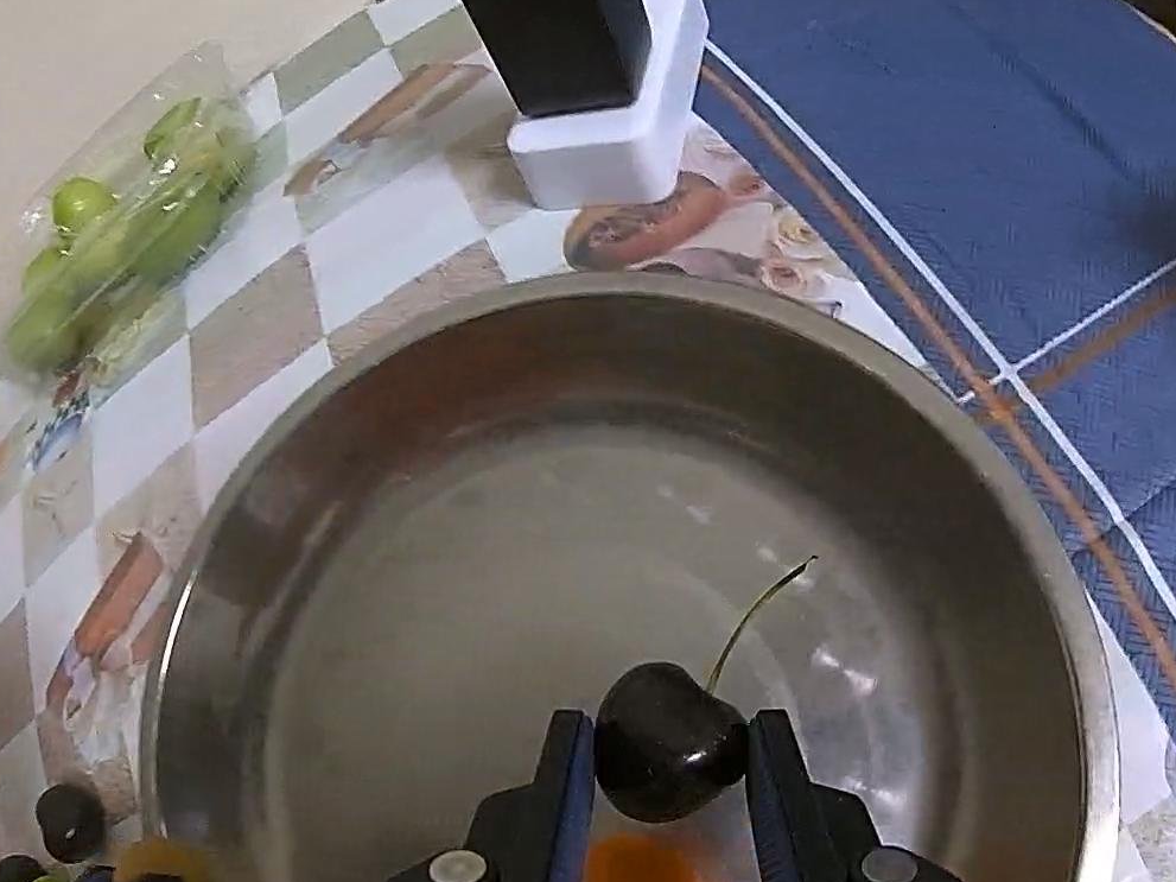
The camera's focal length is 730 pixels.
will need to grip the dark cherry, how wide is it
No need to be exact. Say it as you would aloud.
One inch
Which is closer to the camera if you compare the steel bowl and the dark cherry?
The dark cherry
